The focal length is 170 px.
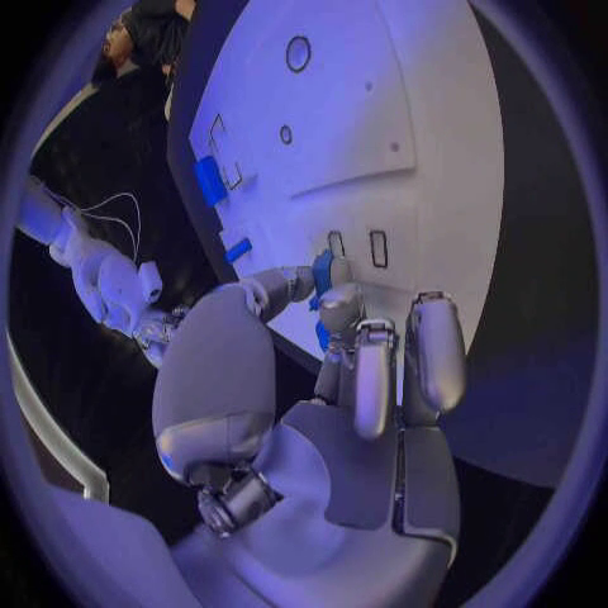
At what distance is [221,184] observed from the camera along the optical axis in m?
0.22

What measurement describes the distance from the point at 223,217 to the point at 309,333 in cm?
23.0

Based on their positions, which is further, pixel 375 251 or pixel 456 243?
pixel 375 251

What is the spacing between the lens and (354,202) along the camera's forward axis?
11.4 centimetres

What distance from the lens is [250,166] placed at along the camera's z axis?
0.521 ft

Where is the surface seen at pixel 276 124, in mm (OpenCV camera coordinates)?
(-25, -120, 113)

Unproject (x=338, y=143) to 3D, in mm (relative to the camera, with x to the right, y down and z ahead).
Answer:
(21, -84, 94)

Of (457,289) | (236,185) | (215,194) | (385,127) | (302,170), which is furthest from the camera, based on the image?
(215,194)

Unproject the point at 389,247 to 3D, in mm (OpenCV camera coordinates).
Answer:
(58, -33, 112)

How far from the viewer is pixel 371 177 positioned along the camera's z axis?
3.81 inches

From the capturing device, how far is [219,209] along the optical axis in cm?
28.0

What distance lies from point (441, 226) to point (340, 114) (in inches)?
3.27

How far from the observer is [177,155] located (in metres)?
0.32

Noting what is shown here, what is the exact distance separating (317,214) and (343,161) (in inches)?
1.91

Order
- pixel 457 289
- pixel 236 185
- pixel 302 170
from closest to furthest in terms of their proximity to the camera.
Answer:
pixel 457 289 → pixel 302 170 → pixel 236 185

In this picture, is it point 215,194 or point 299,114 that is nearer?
point 299,114

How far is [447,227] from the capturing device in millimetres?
80

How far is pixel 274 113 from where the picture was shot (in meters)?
0.11

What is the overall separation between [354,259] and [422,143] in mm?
86

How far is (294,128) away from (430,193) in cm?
10.2

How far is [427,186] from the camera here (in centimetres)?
7.7

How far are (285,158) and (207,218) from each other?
34.7 cm
